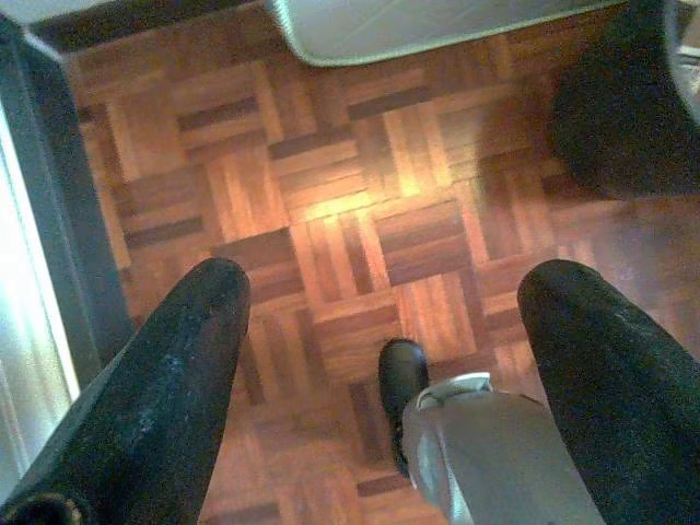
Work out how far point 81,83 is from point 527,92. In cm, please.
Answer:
64.4 cm.
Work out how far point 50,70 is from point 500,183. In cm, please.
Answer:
65.1 cm.
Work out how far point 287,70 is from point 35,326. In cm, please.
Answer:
46.4 cm.
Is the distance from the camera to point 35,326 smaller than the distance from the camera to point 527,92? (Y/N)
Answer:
Y.
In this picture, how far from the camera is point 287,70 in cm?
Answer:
63.1 cm.
